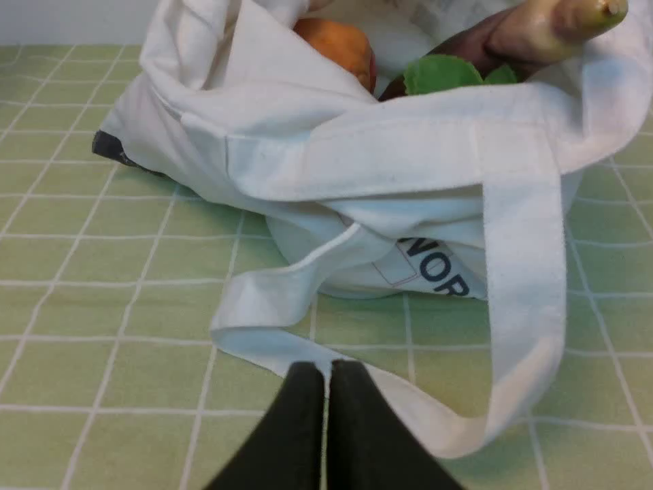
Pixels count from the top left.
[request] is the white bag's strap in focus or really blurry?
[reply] mostly in focus, slightly soft
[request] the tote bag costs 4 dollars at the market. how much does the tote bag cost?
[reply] 4 dollars
[request] Camera-to-spot at pixel (449, 385) range, in inches?
[reply] 11.0 inches
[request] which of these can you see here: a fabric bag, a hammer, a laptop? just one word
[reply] bag
[request] Give me the depth of the dark purple eggplant at (467, 47). (in inches)
[reply] 9.8 inches
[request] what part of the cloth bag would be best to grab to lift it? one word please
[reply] strap
